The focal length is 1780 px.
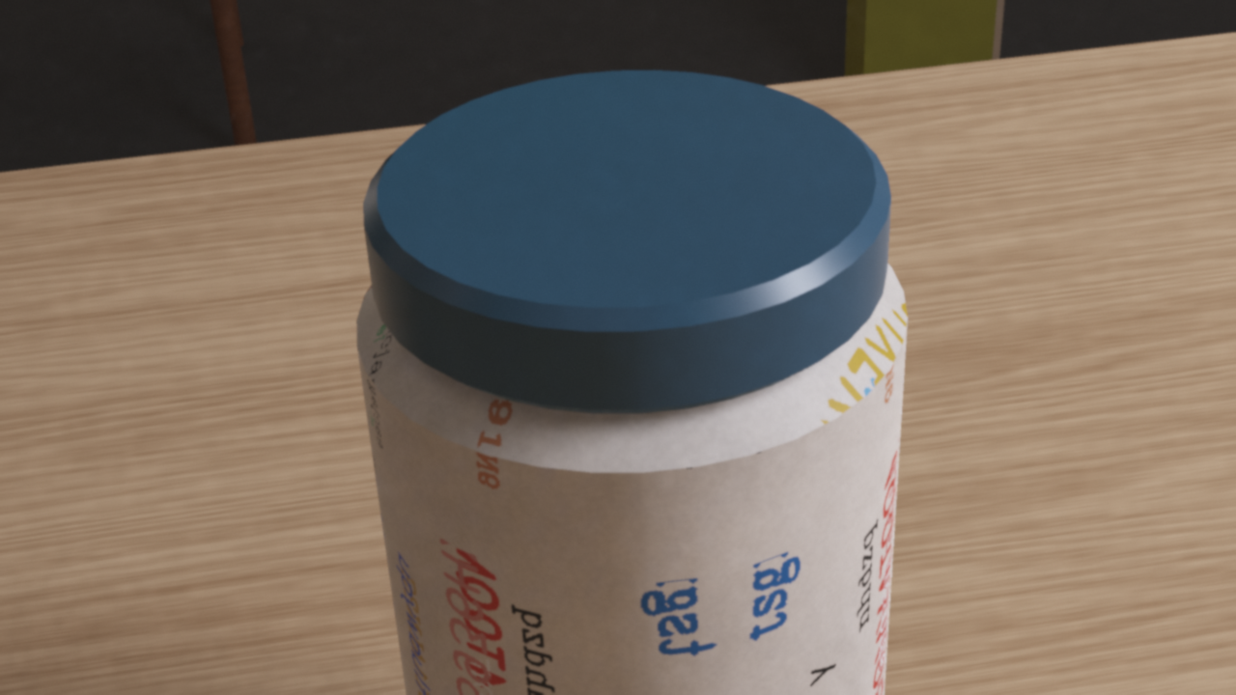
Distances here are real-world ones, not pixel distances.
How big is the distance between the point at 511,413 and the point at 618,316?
21 mm

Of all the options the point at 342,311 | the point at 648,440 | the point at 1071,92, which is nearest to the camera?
the point at 648,440

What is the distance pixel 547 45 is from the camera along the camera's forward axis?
2.600 metres

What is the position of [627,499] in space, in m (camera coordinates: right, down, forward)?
(0.001, 0.018, 0.214)

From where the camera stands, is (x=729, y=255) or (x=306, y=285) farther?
(x=306, y=285)

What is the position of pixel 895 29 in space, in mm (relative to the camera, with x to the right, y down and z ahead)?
(356, -408, 2287)

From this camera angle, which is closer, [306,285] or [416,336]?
[416,336]

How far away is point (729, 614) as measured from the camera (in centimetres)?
22.6

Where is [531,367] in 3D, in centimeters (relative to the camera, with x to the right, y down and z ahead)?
(-1.0, 0.2, 20.9)

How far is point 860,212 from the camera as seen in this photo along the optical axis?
0.221 metres

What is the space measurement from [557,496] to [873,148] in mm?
347

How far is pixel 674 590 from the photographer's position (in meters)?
0.222

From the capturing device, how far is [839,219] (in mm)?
220

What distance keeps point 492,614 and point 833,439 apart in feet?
0.163

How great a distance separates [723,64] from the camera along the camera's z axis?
2.525m

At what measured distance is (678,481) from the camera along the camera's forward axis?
0.698ft

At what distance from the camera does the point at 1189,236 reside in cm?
49.2

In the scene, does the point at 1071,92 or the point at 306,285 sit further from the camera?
the point at 1071,92

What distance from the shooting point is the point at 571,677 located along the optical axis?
231mm

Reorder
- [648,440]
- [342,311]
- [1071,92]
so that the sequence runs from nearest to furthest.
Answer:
[648,440]
[342,311]
[1071,92]

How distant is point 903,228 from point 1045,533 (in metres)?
0.135

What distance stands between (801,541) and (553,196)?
2.12 inches

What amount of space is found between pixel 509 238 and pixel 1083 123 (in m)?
0.372
